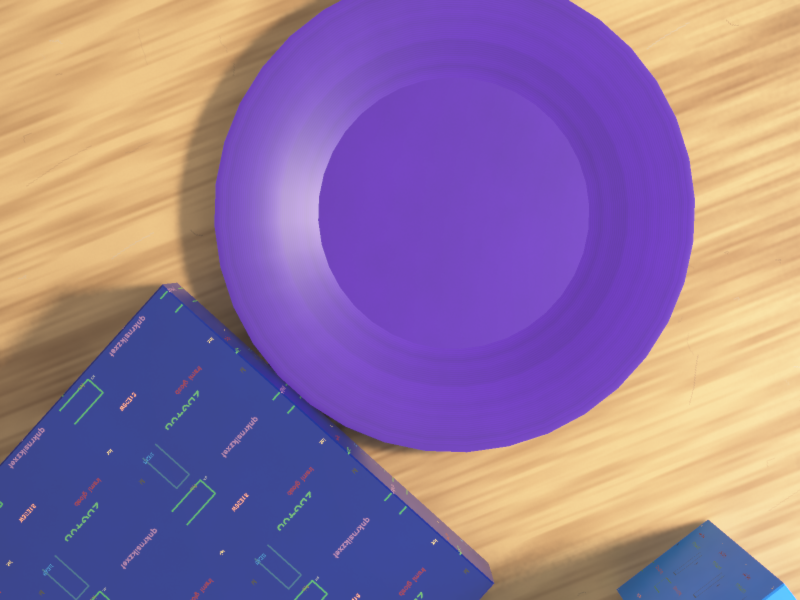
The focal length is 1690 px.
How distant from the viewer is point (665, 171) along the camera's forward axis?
0.83 meters

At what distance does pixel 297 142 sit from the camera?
83.7 cm

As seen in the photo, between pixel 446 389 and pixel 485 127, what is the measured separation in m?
0.13

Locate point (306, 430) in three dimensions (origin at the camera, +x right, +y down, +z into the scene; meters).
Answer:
(-0.044, 0.061, 0.796)

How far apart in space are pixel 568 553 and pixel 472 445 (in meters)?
0.08

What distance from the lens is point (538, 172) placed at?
84.4cm

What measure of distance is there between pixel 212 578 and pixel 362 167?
0.702 ft

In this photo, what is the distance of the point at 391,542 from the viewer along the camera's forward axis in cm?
79.7

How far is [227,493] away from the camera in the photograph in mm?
797

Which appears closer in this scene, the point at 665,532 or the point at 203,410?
the point at 203,410

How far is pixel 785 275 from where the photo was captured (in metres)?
0.85

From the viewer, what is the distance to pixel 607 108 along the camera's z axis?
2.740ft

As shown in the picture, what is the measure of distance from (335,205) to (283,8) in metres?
0.10

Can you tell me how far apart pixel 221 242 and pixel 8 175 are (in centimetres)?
11.5

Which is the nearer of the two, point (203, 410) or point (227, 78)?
point (203, 410)

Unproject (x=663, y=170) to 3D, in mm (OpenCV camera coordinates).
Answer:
(129, -64, 831)

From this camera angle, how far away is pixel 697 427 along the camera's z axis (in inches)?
33.51

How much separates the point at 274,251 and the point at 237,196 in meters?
0.03

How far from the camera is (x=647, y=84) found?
828mm

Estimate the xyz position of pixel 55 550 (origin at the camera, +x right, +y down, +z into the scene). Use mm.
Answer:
(-162, 118, 797)
